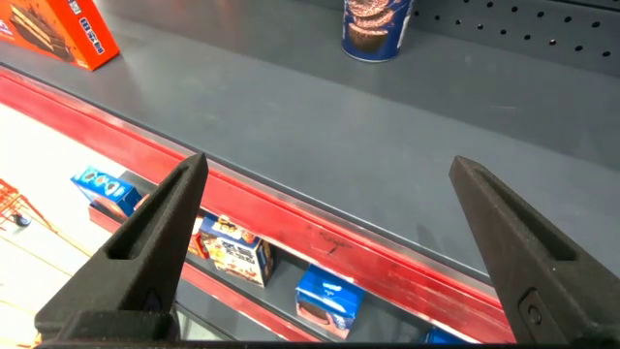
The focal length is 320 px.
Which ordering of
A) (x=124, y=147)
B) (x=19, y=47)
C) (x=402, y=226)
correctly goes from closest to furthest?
(x=402, y=226)
(x=124, y=147)
(x=19, y=47)

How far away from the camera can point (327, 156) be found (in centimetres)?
29.1

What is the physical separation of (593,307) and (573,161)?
1.001 ft

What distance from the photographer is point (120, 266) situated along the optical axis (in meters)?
0.07

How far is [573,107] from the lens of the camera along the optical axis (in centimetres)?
34.9

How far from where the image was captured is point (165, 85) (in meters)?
0.35

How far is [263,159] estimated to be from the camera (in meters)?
0.28

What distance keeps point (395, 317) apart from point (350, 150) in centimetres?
43.0

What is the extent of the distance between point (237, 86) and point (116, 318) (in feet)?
1.03

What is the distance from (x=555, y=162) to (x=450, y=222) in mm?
136

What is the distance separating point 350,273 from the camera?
27.0cm

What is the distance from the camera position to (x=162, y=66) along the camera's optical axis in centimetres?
36.8

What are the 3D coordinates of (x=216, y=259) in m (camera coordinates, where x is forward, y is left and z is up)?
(0.599, 0.173, -0.164)

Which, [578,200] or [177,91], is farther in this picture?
[177,91]

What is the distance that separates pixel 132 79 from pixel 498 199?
37.5cm

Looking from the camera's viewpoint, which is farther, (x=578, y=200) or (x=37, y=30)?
(x=37, y=30)

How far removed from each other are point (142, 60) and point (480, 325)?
1.413 feet

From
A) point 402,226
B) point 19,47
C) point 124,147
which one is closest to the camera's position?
point 402,226

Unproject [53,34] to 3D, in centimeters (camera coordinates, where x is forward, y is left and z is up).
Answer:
(32.9, 26.3, 14.2)

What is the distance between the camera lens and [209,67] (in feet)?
1.21

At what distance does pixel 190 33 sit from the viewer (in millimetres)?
415

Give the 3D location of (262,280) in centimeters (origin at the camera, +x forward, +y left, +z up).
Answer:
(57.8, 8.5, -19.7)

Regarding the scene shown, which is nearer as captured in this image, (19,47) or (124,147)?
(124,147)
